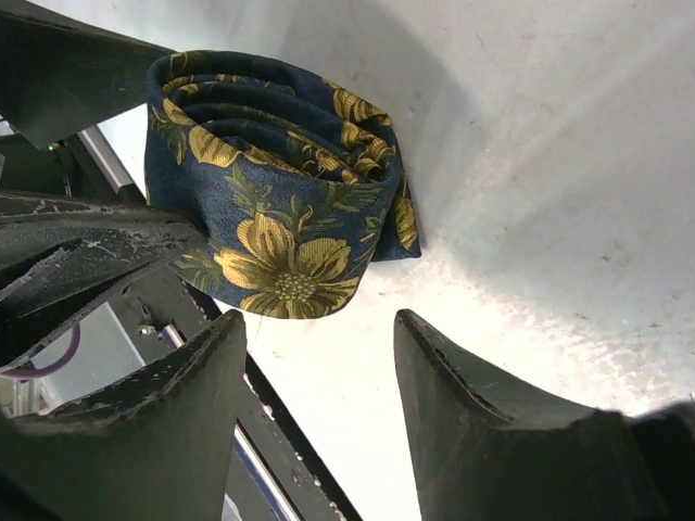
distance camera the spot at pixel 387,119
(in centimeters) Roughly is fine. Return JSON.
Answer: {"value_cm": 16}
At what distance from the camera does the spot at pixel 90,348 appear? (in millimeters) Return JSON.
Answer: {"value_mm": 443}
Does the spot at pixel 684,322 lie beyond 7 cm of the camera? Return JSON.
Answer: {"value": true}
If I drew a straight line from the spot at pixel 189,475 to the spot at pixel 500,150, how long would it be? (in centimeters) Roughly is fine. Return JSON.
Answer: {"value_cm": 12}
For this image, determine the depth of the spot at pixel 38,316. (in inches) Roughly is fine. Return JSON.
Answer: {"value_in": 6}
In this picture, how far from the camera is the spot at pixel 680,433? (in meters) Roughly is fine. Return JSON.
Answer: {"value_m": 0.04}
